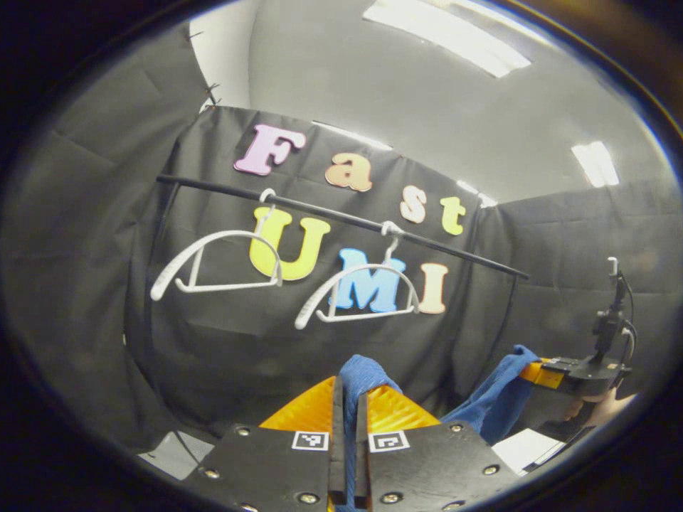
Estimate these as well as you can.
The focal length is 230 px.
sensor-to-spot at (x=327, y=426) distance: 7.6 centimetres
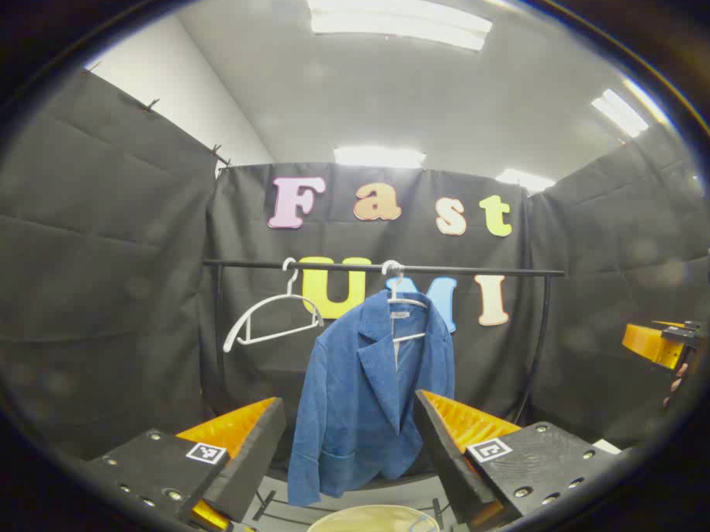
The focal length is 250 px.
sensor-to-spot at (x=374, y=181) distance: 127.5 centimetres
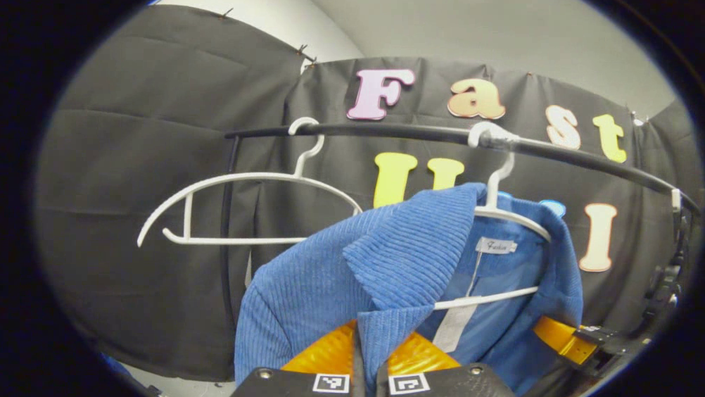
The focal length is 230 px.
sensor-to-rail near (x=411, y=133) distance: 24.1 centimetres
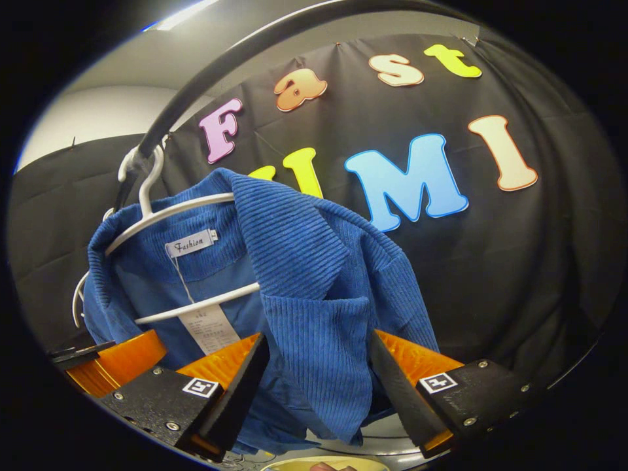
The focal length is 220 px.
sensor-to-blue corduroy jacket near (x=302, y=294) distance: 12.4 centimetres
